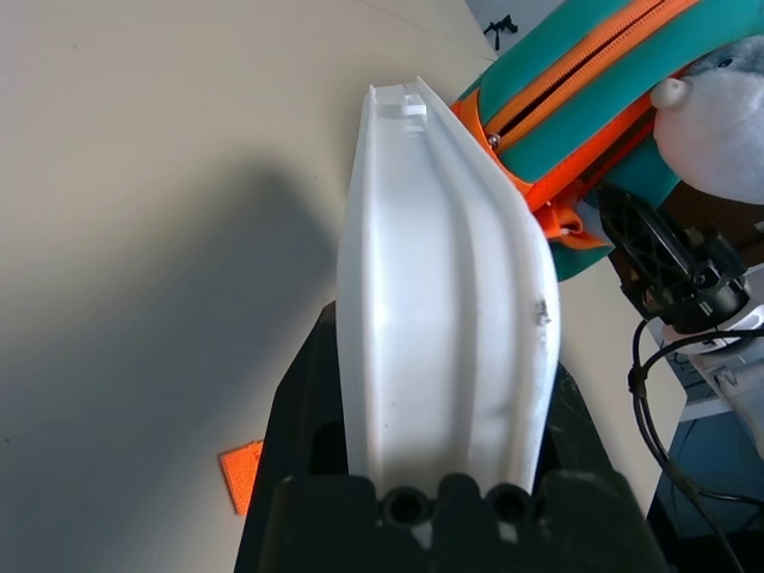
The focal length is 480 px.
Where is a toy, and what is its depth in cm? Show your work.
Pixel: (709, 119)
Opposite edges: (707, 55), (707, 192)
Span in the image = 192 − 55 = 137 px
True span ≈ 7.2 cm
Depth = focal length × true span / span in the image = 480 × 7.2 / 137 = 25.2 cm
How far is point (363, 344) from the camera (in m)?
0.071
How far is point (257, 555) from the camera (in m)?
0.062
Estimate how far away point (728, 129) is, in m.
0.236
